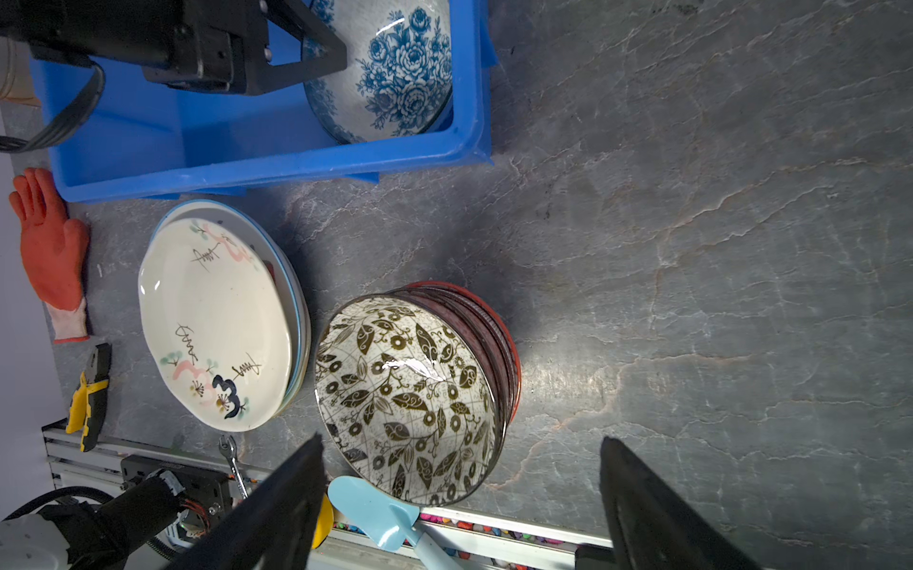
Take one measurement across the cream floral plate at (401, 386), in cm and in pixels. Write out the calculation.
True size ≈ 11.6 cm
Opposite edges: (344, 307), (467, 494)
Size in pixels = sqrt((467 - 344)^2 + (494 - 307)^2) = 224 px
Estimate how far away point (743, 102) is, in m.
0.20
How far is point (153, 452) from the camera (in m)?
0.44
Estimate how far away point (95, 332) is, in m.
0.45
